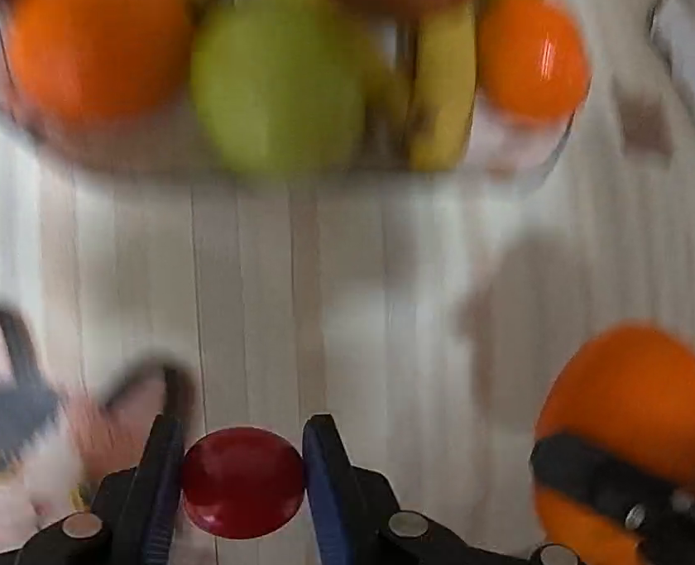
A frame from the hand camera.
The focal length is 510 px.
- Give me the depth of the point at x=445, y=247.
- 0.241 meters
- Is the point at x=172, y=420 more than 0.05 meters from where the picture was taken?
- yes
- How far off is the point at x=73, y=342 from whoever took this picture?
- 0.172 meters
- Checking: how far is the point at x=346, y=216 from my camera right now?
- 0.220 meters
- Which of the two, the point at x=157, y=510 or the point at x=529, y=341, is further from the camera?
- the point at x=529, y=341
